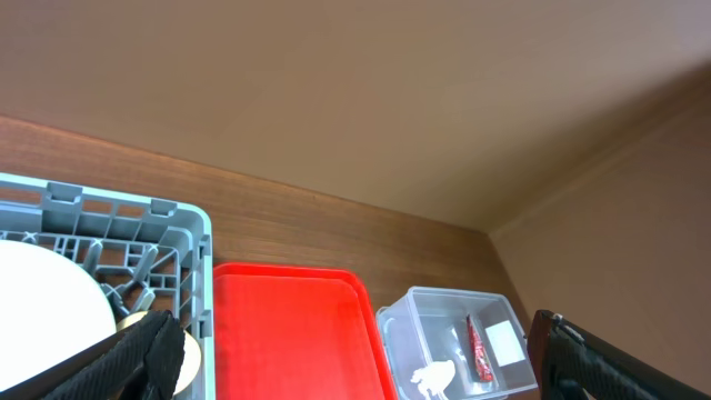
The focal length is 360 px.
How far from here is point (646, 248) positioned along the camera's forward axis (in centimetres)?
80.7

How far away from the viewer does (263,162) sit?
2.143ft

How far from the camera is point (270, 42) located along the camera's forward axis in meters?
0.473

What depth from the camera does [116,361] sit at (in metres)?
0.070

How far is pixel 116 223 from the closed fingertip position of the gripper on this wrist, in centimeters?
43.2

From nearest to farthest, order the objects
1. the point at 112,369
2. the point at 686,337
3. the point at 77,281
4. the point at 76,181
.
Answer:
the point at 112,369, the point at 77,281, the point at 76,181, the point at 686,337

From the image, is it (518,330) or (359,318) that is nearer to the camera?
(359,318)

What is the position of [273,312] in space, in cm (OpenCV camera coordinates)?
(-12.3, 16.5, 53.3)

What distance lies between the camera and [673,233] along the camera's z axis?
0.773 m

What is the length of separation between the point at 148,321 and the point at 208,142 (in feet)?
1.813

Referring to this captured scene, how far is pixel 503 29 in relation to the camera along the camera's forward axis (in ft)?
1.765

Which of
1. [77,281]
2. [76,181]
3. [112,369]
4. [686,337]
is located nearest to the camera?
[112,369]

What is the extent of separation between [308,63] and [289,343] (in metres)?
0.402

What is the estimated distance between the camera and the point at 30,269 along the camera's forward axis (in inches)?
11.58

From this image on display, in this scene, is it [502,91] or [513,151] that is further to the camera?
[513,151]

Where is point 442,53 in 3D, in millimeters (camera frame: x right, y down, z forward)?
(132, -226, 550)

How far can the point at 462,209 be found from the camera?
0.971 meters

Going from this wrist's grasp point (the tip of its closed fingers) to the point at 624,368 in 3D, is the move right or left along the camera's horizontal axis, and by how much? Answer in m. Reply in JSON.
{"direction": "right", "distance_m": 0.049}

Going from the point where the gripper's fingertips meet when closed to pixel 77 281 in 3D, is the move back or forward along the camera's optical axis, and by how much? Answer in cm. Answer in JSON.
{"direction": "forward", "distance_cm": 22.3}

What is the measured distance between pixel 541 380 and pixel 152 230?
47.0cm

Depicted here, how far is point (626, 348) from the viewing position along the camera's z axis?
806 mm

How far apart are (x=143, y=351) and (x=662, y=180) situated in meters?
1.038

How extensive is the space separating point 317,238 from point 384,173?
202 mm

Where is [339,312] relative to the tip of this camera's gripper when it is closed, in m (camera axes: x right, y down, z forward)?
(-0.028, 0.154, 0.510)

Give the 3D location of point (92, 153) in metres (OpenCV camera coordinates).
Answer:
(-0.375, -0.067, 0.507)

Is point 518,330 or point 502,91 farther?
point 518,330

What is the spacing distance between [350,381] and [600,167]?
2.645ft
